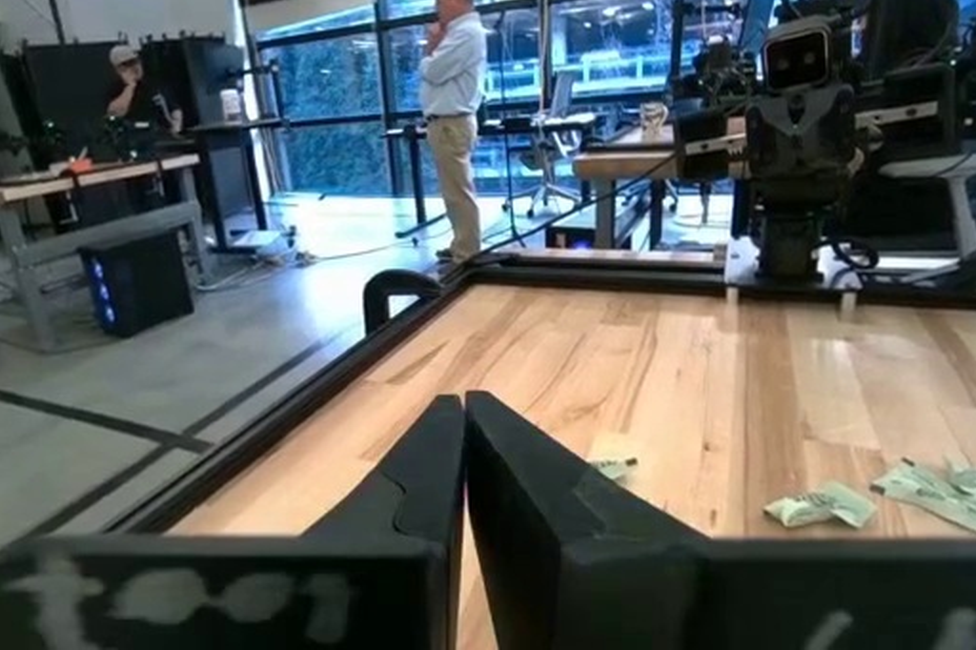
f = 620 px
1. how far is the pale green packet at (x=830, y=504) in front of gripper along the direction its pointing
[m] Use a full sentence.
Only counting the approach direction, the pale green packet at (x=830, y=504) is forward of the fingertip plane by 0.200 metres.
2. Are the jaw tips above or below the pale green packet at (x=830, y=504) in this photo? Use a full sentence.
In the photo, the jaw tips are above the pale green packet at (x=830, y=504).
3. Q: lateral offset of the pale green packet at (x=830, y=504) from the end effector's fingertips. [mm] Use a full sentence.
Lining my fingers up with the pale green packet at (x=830, y=504) takes a sideways move of 231 millimetres to the right.
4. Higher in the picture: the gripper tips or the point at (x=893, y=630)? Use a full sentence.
The gripper tips are higher in the picture.
